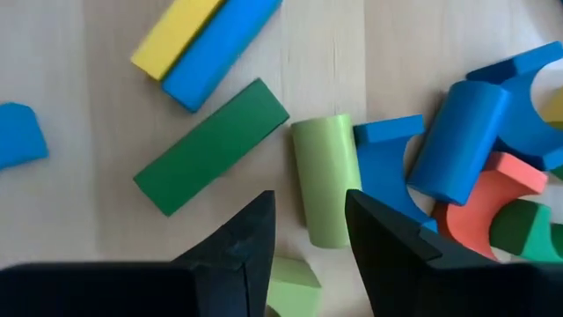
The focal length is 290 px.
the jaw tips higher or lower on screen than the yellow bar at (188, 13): Lower.
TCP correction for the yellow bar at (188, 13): 49mm left, 70mm up.
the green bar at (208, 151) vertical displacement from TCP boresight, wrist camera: 13mm up.
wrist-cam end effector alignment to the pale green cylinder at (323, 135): 9mm right, 20mm up.
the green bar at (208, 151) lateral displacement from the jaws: 44mm left.
